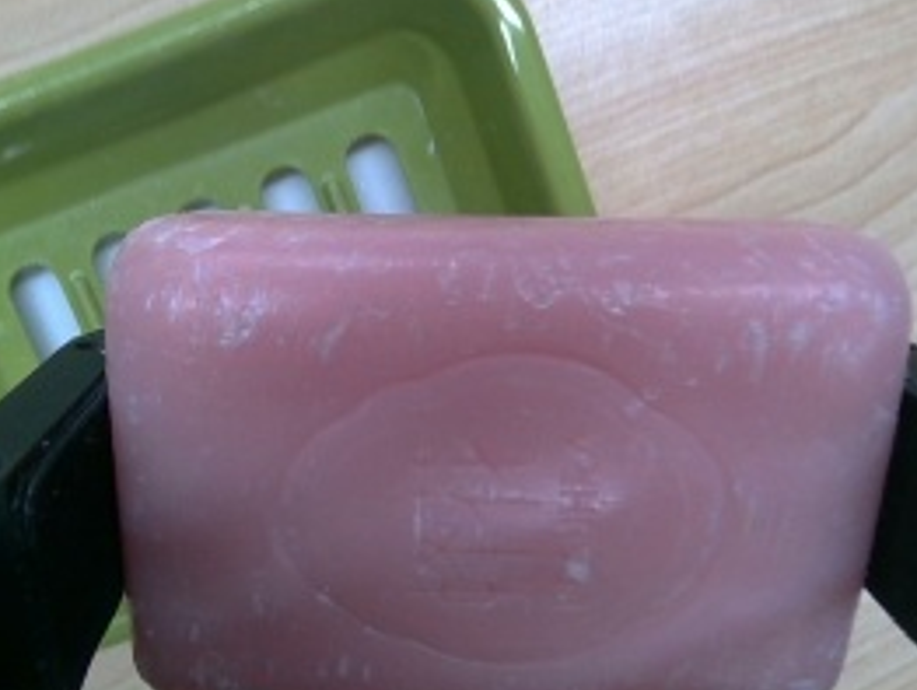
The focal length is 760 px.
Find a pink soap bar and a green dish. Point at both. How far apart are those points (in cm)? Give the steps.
Pink soap bar: at (505, 439), depth ≈ 7.1 cm
Green dish: at (376, 43), depth ≈ 13.7 cm
Gap in the image plane ≈ 6.5 cm
Depth gap = 13.7 − 7.1 = 6.6 cm
Total distance = √(gap in the image plane² + depth gap²) = √(6.5² + 6.6²) = 9.3 cm
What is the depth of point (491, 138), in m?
0.133
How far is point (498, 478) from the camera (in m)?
0.072
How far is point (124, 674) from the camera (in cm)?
16.8
